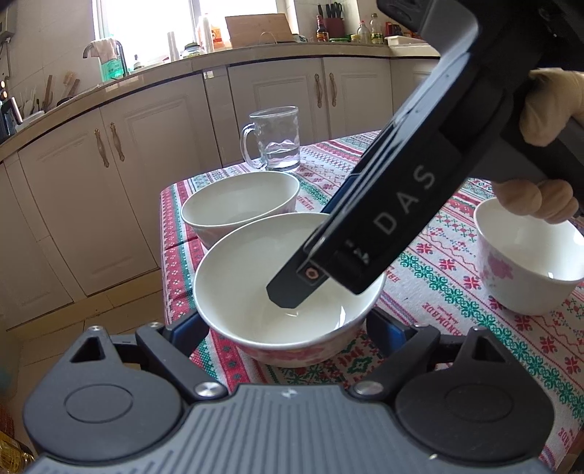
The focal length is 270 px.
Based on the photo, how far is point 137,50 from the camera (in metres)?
0.942

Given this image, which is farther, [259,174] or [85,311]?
[85,311]

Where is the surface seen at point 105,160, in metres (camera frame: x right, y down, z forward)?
(-0.622, -0.287, 0.737)

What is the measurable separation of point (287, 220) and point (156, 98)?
823 millimetres

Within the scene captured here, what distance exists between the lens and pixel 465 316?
0.156 metres

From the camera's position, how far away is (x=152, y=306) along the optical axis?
3.217 ft

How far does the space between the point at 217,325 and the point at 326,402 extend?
3.60 inches

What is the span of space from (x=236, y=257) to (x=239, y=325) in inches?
1.85

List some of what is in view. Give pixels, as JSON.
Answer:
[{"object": "glass mug", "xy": [274, 140]}, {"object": "smaller flowered bowl", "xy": [529, 255]}]

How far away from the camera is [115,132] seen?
0.710 m

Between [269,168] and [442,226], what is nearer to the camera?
[442,226]

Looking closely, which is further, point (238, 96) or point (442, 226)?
point (238, 96)

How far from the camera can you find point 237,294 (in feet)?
0.572

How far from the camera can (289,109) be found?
1.344 feet

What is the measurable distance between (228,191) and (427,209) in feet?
0.789

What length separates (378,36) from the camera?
1.064 meters

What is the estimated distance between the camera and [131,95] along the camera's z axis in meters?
0.672

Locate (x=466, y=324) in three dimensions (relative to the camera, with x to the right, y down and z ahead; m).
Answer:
(0.120, 0.054, 0.150)
